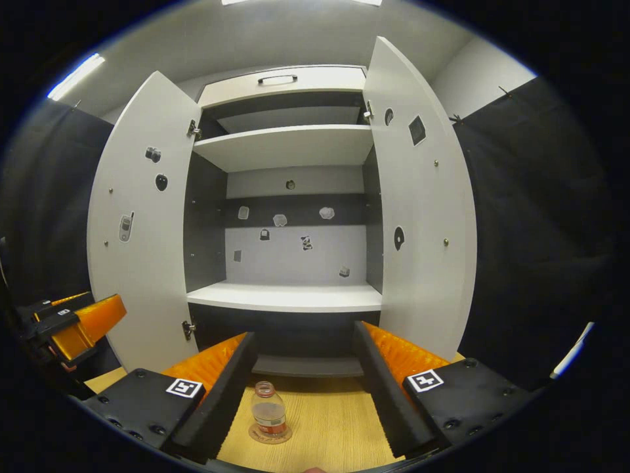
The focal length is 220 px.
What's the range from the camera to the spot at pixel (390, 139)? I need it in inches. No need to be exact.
14 in.
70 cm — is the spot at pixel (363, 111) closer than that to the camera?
Yep.
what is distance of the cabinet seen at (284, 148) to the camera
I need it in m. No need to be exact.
0.55 m.
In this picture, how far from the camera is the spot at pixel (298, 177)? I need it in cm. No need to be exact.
76 cm.
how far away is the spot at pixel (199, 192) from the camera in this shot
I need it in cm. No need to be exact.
53 cm.
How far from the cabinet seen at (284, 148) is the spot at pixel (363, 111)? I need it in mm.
275 mm.
